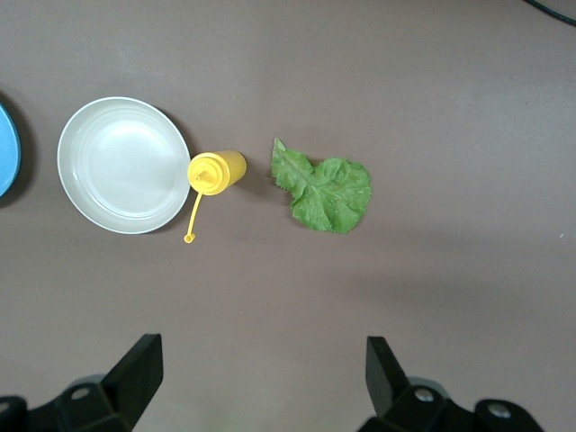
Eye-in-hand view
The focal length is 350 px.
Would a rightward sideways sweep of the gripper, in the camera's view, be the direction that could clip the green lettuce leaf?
Yes

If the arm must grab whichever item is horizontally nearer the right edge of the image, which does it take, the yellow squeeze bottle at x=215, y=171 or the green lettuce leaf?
The green lettuce leaf

